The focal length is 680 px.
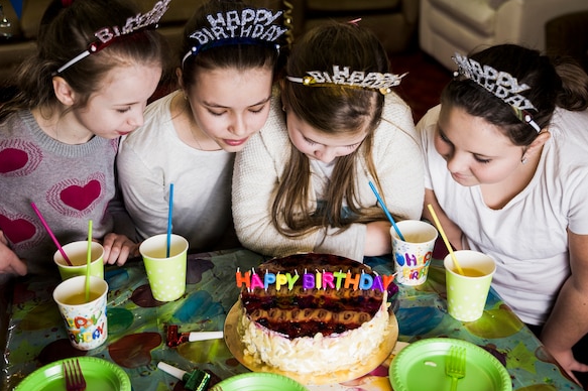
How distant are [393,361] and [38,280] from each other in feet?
2.69

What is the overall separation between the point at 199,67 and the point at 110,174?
421 mm

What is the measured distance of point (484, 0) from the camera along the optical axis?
14.4 ft

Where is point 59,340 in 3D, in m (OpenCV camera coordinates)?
(-0.47, 0.29, 1.36)

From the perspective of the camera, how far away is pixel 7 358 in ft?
4.29

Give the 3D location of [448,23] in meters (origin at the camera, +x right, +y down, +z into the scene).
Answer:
(1.08, -1.20, 4.79)

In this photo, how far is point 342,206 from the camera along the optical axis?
5.91 feet

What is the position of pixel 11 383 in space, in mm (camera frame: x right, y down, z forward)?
(-515, 343, 1246)

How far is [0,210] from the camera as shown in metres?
1.71

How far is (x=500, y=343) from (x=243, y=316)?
1.64 ft

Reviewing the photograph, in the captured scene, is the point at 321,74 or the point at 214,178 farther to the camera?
the point at 214,178

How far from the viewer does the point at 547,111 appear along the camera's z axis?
5.10 feet

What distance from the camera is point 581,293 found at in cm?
174

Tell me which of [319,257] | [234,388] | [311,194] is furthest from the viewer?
[311,194]

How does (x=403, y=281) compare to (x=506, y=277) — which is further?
(x=506, y=277)

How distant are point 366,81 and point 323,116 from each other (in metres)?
0.13

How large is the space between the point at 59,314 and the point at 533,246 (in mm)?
1167

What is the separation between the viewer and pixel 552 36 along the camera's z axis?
10.4 feet

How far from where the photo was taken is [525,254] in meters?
1.80

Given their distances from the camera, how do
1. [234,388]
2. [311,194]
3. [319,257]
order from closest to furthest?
[234,388], [319,257], [311,194]

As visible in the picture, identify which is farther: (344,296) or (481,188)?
(481,188)

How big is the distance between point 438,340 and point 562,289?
26.6 inches

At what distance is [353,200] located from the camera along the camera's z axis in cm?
180
